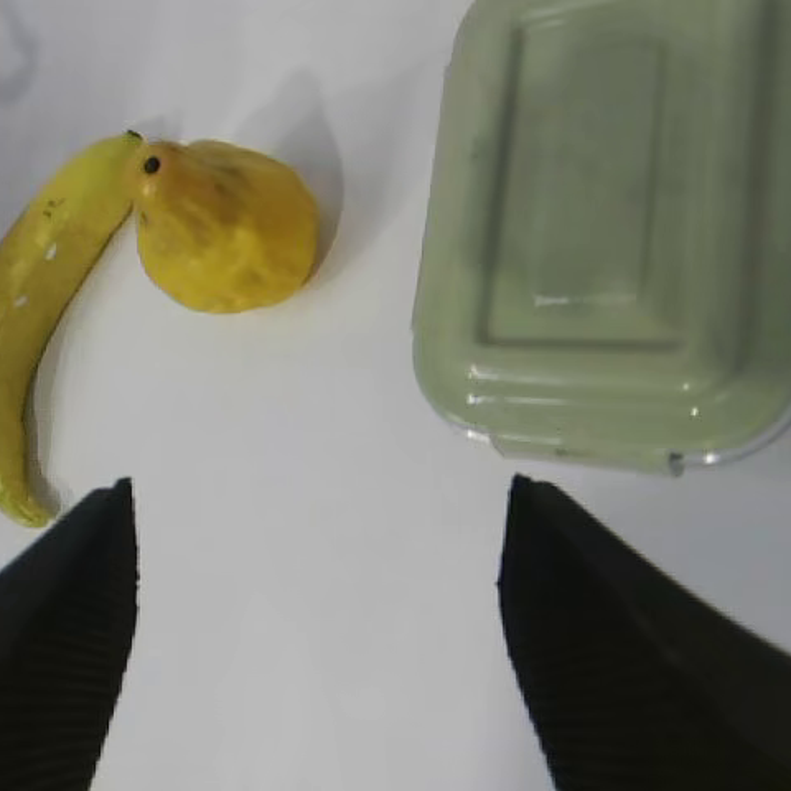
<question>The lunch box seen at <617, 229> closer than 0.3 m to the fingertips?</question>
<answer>Yes.</answer>
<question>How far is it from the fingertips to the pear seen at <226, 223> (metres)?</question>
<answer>0.194</answer>
